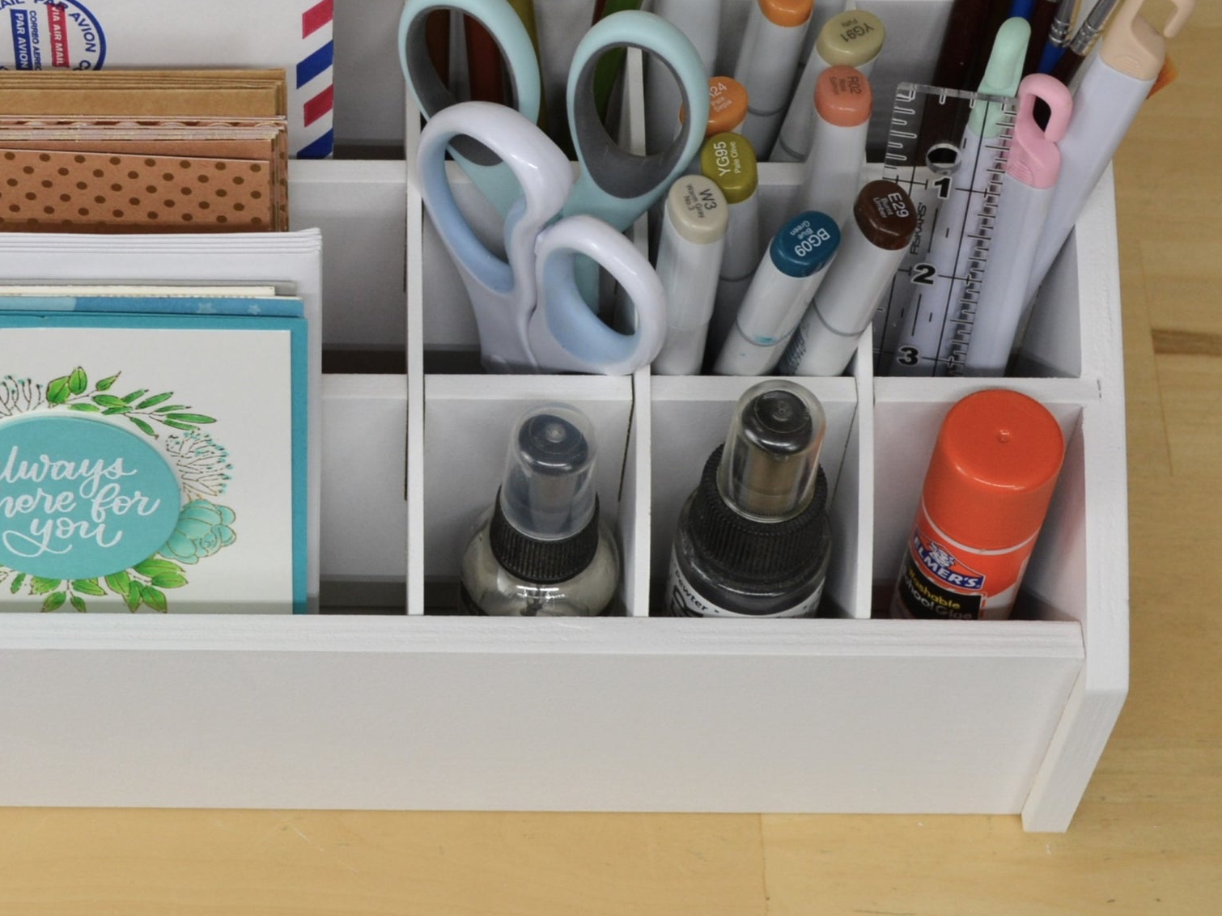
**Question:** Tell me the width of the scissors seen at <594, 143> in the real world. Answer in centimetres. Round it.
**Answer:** approx. 7 centimetres

